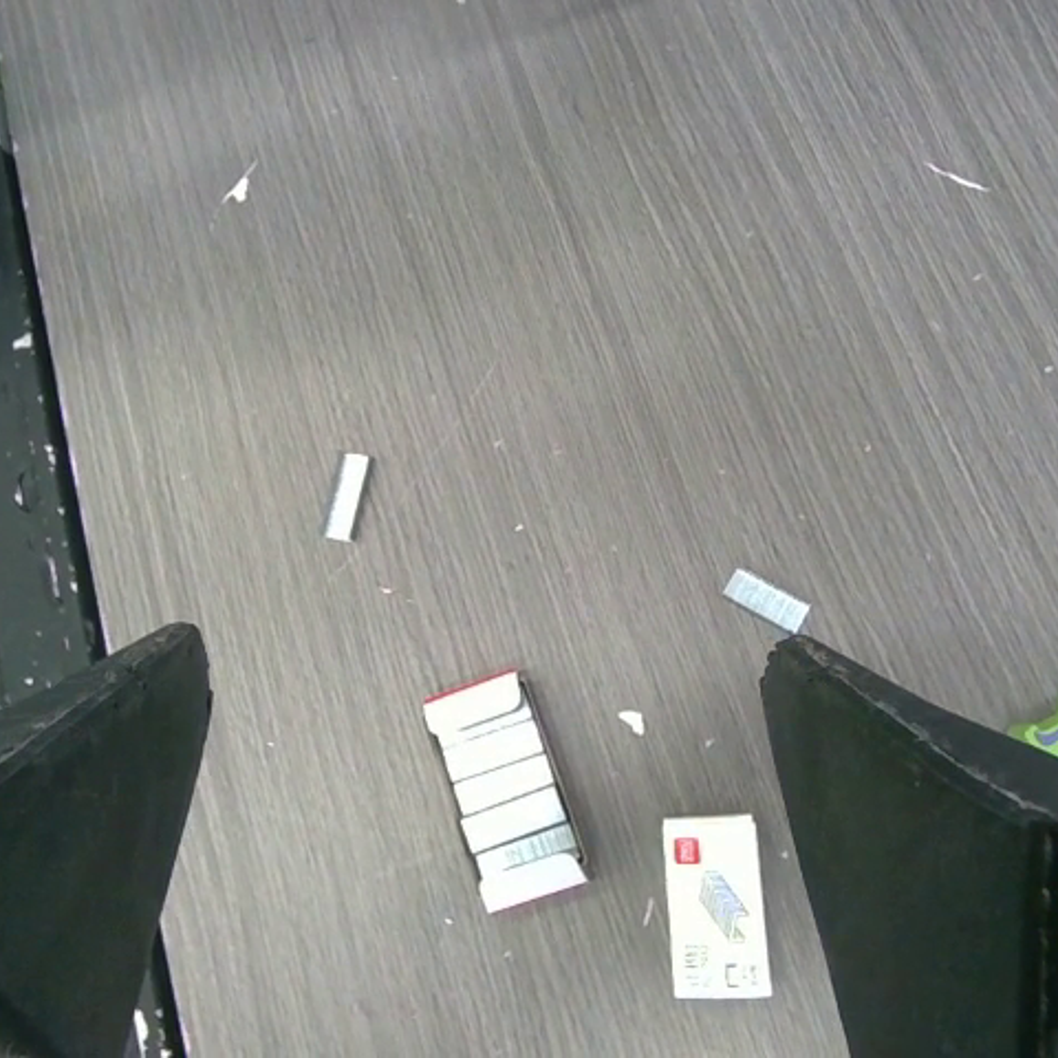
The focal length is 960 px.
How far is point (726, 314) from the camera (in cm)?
36.7
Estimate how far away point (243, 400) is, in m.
0.393
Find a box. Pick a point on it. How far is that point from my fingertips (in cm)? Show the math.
Where the fingertips would meet: pixel (482, 657), depth ~ 14.9 cm
Box: pixel (710, 843), depth ~ 31.3 cm
Ahead = object depth - fingertip depth = 31.3 - 14.9 = 16.4 cm
Right of the fingertips ~ 7.2 cm
Down from the fingertips ~ 8.1 cm
Straight-line distance = sqrt(ahead**2 + right**2 + down**2) = sqrt(16.4**2 + 7.2**2 + 8.1**2) = 19.7 cm
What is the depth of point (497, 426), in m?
0.373
